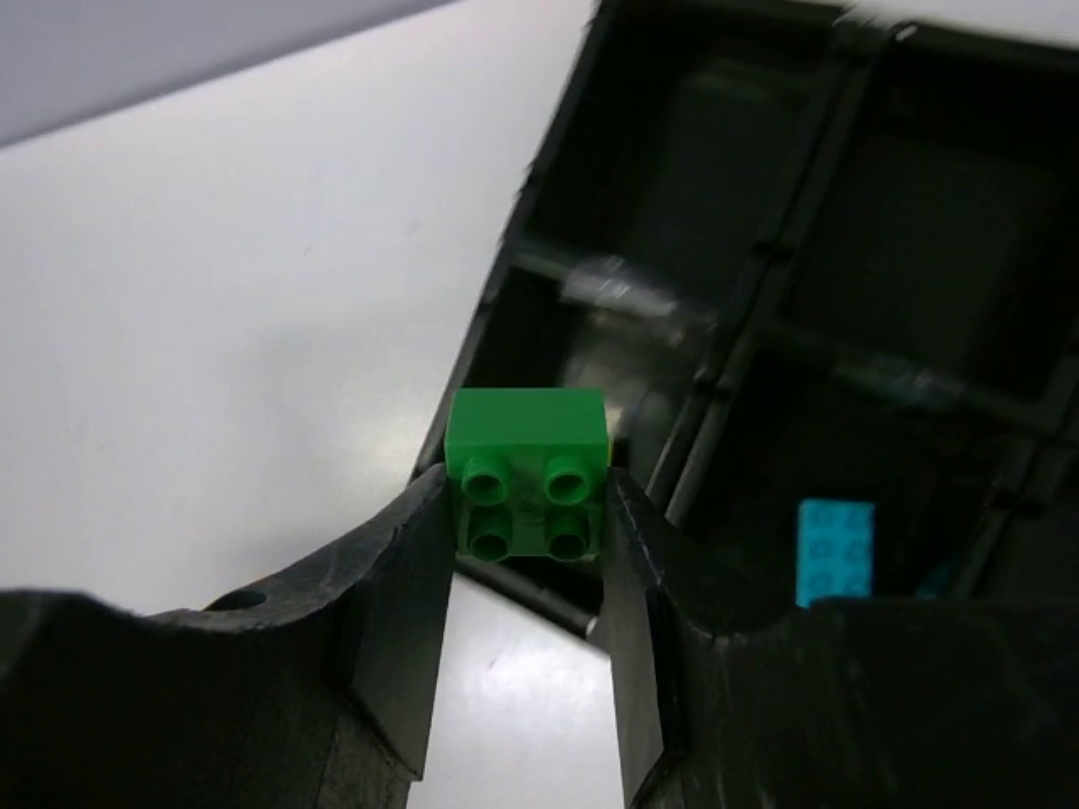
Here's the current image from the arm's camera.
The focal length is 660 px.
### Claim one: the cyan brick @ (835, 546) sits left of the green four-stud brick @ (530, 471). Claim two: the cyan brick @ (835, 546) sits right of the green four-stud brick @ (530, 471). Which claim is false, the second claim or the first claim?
the first claim

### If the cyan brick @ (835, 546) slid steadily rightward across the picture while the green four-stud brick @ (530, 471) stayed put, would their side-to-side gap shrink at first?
no

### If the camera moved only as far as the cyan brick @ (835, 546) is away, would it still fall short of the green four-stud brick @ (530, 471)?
no

